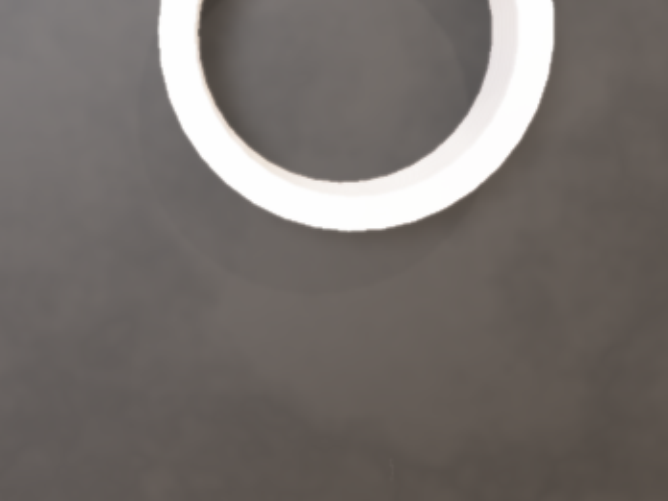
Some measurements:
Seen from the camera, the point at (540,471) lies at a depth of 273 mm.
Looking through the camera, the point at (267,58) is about 241 mm away.
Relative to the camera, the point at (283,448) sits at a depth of 264 mm.
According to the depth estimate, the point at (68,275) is 248 mm from the camera.
